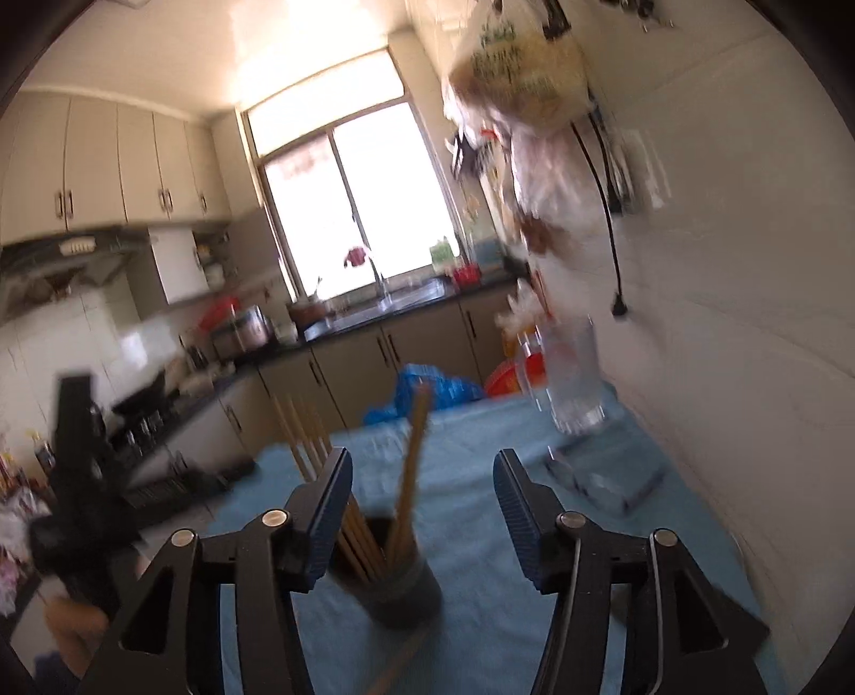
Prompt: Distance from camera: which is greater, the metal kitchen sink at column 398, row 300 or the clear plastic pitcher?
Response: the metal kitchen sink

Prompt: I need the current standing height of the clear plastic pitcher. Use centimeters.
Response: 14.4 cm

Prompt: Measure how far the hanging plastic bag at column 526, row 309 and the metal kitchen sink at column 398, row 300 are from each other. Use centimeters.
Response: 72.3 cm

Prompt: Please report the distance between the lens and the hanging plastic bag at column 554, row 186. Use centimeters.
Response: 53.5 cm

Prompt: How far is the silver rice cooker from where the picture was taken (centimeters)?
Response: 154.9 cm

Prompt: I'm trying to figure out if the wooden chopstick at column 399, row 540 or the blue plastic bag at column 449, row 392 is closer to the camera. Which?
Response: the wooden chopstick

